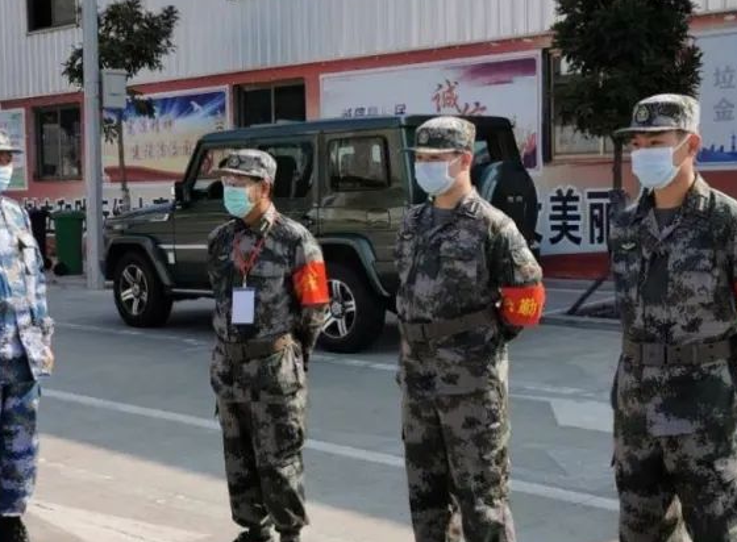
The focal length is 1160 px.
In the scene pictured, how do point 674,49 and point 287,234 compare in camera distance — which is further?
point 674,49

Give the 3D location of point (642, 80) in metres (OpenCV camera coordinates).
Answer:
(2.67, -1.85, 11.18)

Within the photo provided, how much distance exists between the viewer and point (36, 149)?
23626 mm

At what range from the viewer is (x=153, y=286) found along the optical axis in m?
11.8

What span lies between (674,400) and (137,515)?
3.15 metres

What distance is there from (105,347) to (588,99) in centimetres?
521

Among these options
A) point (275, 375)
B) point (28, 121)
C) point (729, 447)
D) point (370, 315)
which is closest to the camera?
point (729, 447)

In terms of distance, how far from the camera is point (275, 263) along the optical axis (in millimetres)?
4673

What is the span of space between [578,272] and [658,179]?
38.9 ft

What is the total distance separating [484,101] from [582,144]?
1551mm

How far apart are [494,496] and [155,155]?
1776cm

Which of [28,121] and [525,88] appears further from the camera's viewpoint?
[28,121]

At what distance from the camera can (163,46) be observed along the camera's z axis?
62.8 ft

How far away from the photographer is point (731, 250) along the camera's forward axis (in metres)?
3.37

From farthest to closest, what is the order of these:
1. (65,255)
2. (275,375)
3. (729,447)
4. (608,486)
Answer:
(65,255)
(608,486)
(275,375)
(729,447)

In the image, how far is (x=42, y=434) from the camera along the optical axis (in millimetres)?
7466

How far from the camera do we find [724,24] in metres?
13.2

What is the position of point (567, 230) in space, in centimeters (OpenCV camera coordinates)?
(260, -53, 1510)

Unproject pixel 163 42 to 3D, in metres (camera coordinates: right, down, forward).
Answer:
(-3.43, -3.83, 19.33)

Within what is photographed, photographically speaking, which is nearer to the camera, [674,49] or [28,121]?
[674,49]

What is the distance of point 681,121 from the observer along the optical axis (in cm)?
346

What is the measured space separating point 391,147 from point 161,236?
2.93m

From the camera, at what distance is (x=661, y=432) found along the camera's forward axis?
11.3ft
